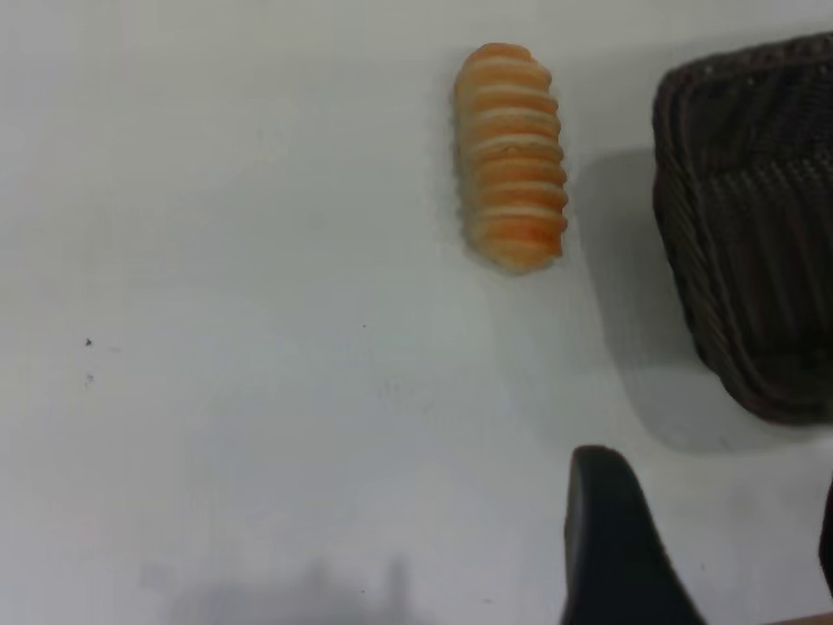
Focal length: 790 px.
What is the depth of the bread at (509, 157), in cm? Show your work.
Physical size ≈ 6.5 cm
Edge pixels: (456, 164), (562, 152)
Apparent size = √((562 - 456)² + (164 - 152)²) = 107 px
Depth = focal length × physical size / apparent size = 790 × 6.5 / 107 = 48.0 cm
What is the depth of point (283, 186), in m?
0.49
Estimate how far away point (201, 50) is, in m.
0.51
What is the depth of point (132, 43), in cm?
50.9
